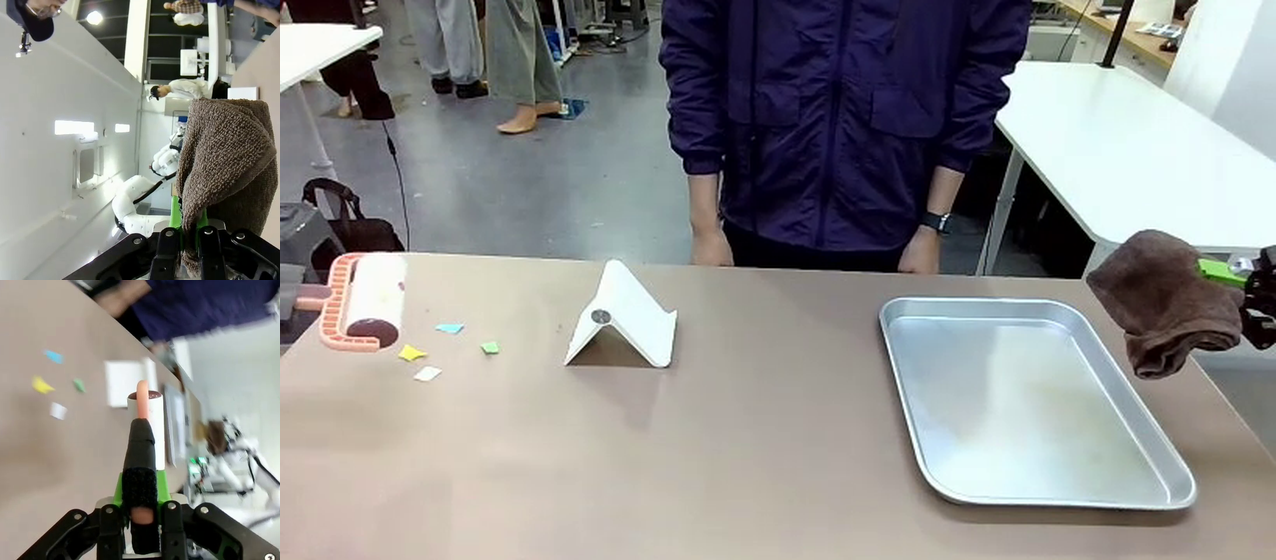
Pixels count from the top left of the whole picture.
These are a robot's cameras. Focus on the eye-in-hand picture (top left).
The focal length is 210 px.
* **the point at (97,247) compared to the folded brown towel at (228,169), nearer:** folded brown towel at (228,169)
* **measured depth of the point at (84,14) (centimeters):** 551
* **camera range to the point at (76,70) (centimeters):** 288
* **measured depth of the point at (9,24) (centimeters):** 159
